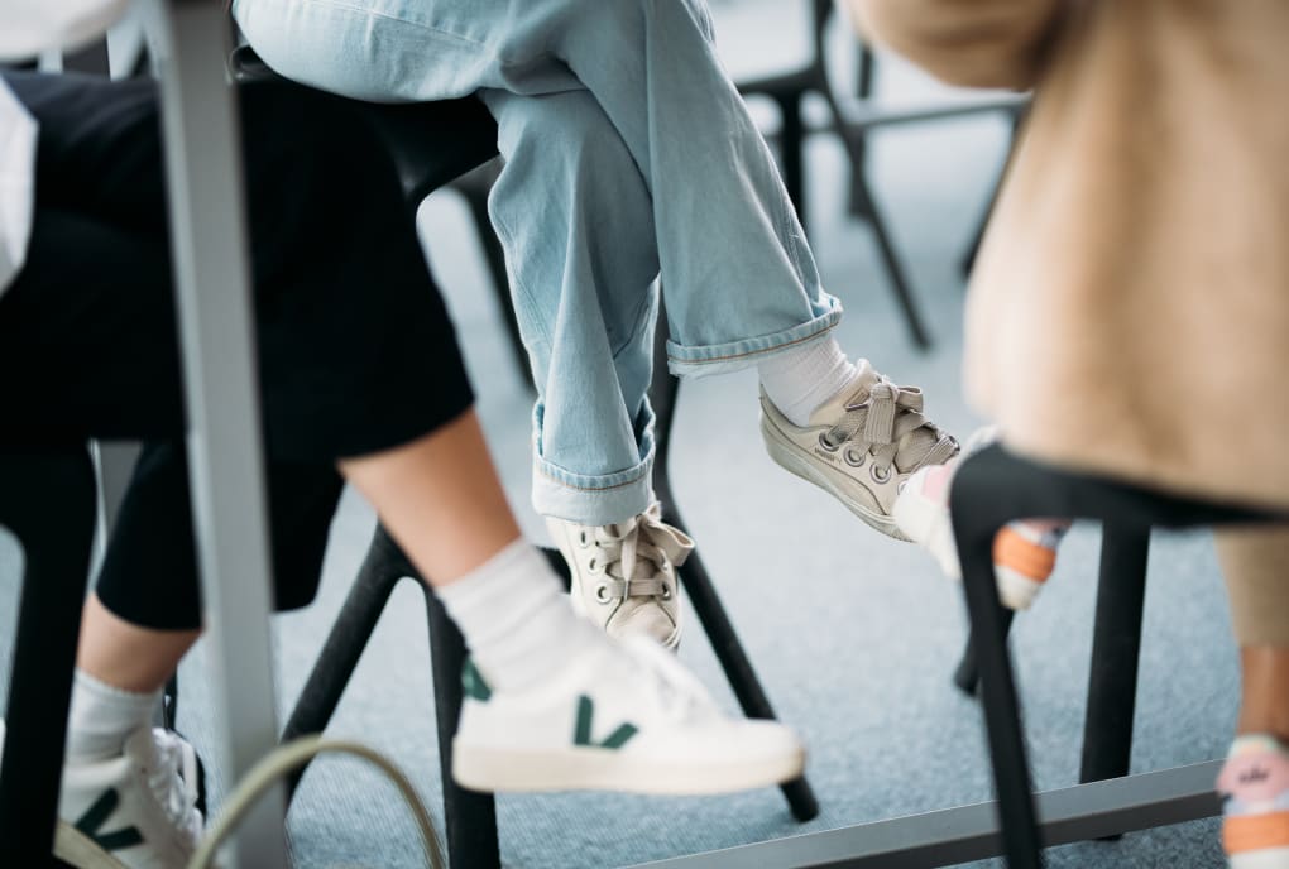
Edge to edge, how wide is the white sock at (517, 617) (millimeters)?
Around 89 mm

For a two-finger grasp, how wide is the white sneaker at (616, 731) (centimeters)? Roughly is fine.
Around 11 cm

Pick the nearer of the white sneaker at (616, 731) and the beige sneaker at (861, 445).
The white sneaker

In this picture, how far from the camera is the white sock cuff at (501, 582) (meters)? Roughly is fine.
Around 1.69 m

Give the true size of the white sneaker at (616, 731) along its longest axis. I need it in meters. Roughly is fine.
Around 0.27 m

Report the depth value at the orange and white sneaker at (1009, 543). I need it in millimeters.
Around 1984 mm

